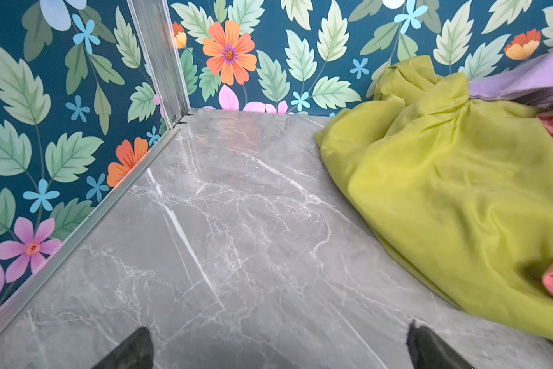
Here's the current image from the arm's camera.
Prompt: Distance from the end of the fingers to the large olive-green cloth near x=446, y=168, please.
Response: The gap is 21.6 centimetres.

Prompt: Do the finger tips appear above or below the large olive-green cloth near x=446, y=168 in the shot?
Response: The finger tips appear below the large olive-green cloth near x=446, y=168 in the shot.

